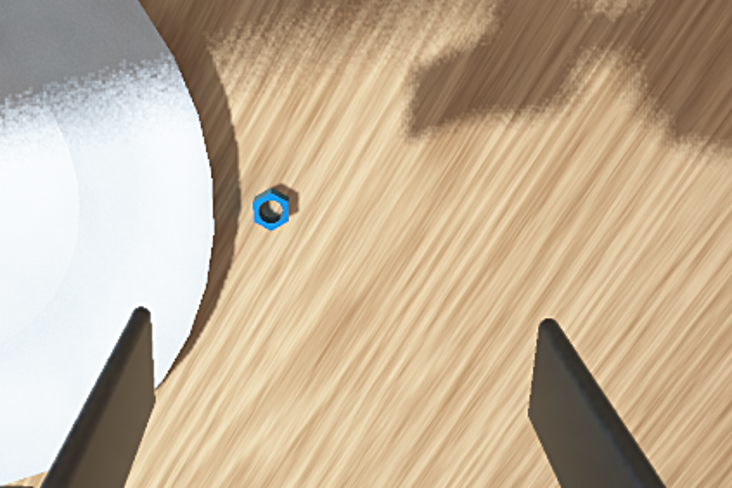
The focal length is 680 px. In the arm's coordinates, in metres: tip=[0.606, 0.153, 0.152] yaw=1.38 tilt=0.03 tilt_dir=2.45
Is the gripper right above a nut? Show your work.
Nut: at (269, 220)
Where the gripper would land: (326, 190)
Gap right in the picture ≈ -0.020 m
Gap up in the picture ≈ -0.011 m
Picture right, in the arm's axes = (cos(yaw), sin(yaw)) = (cos(1.38), sin(1.38)) = (0.190, 0.982)
Picture up, in the arm's axes = (-sin(yaw), cos(yaw)) = (-0.982, 0.190)
Move = gap right × picture right + gap up × picture up = -0.020 × (0.190, 0.982) + (-0.011) × (-0.982, 0.190) = (0.007, -0.022) m
Goal = tip + move = (0.606, 0.153) + (0.007, -0.022) = (0.613, 0.131) m
Distance to move = √(0.007² + (-0.022)²) = 0.023 m
Lined up (within 0.02 m)? 0.023 ≥ 0.02, so no
